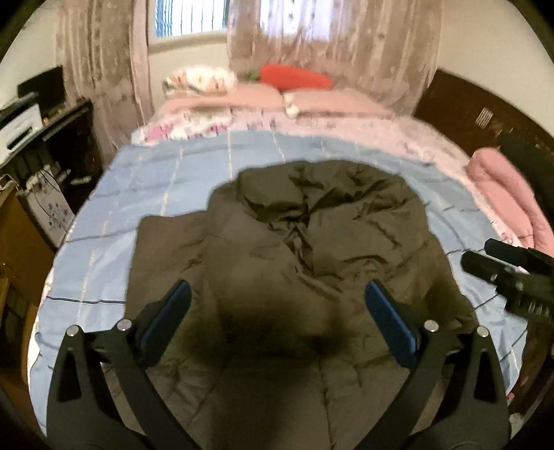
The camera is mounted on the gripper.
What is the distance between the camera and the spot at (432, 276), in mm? Its depth is about 293 millimetres.
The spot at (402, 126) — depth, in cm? The camera is 109.1 centimetres from the spot at (402, 126).
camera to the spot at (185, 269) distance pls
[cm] Close to 25.7 centimetres.
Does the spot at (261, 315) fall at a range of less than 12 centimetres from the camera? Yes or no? no
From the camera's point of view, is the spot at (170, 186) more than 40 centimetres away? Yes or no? yes
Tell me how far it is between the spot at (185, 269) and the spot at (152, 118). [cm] Roughly 102.1 centimetres.
